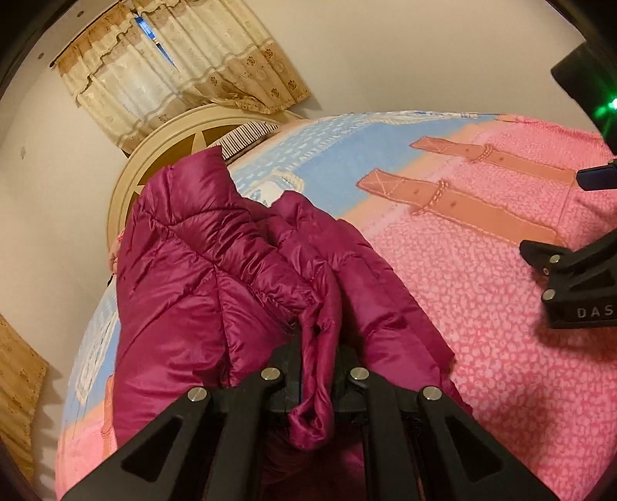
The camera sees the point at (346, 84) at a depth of 58.4 inches.
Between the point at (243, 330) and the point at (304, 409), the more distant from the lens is the point at (243, 330).
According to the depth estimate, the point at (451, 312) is 5.0 inches from the camera.
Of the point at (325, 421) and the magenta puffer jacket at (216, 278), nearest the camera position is the point at (325, 421).
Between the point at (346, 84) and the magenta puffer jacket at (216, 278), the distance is 79.1 inches.
